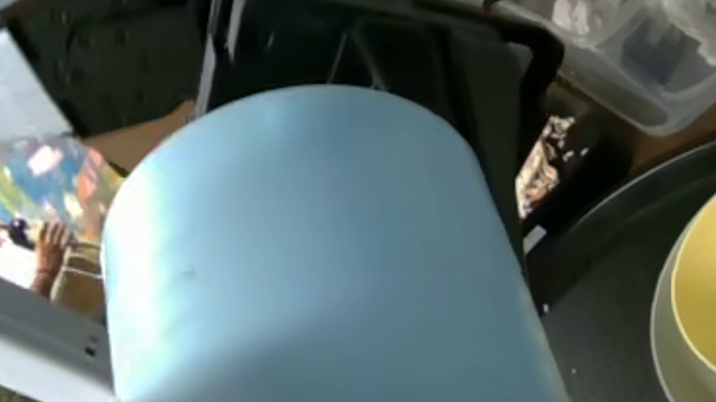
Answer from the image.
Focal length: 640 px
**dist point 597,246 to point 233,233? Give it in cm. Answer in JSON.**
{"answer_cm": 38.4}

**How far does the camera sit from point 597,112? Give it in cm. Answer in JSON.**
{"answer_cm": 49.6}

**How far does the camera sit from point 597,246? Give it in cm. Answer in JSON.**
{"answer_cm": 42.8}

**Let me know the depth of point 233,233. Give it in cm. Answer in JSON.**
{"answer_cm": 8.8}

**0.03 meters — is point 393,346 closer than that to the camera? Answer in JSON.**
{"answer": false}

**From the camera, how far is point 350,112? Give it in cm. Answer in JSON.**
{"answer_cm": 10.0}

